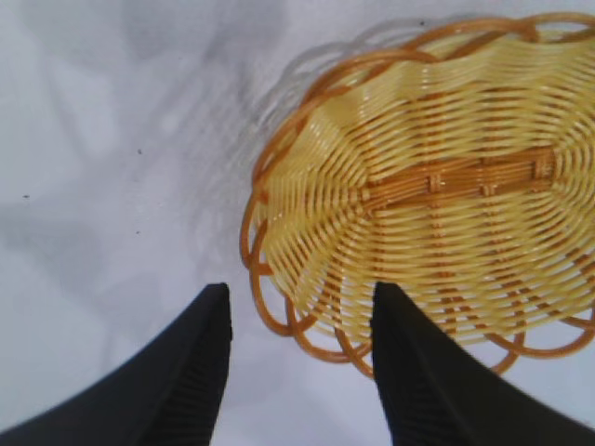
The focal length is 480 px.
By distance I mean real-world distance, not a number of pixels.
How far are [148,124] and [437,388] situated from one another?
16.0 centimetres

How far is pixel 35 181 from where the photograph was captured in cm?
20.2

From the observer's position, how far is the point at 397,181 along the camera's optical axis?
0.18m

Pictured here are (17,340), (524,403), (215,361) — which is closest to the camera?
(524,403)

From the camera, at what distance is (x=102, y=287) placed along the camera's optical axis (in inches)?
8.81

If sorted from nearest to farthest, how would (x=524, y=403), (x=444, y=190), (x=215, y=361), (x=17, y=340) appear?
(x=524, y=403) → (x=215, y=361) → (x=444, y=190) → (x=17, y=340)

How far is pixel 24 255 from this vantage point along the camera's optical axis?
0.21 metres

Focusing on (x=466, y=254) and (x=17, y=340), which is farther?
(x=17, y=340)

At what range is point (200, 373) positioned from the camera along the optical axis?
92mm

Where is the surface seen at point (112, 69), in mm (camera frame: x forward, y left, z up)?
(188, 75, 55)

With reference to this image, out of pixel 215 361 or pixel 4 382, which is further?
pixel 4 382

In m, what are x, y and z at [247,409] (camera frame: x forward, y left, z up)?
(0.259, 0.030, -0.107)

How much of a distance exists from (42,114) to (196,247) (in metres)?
0.08

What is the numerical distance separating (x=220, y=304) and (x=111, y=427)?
4.6 cm

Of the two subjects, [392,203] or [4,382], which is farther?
[4,382]

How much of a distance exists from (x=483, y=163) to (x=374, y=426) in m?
0.17

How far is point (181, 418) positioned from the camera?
7.9 cm

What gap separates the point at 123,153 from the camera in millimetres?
201

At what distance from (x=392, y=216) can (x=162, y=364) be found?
0.12 metres

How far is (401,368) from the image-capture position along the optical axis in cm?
9.8

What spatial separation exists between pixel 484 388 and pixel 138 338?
0.20 meters

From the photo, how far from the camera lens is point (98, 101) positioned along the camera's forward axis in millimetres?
192

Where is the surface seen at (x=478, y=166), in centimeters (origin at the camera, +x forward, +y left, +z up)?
(17.9, -6.5, 1.6)
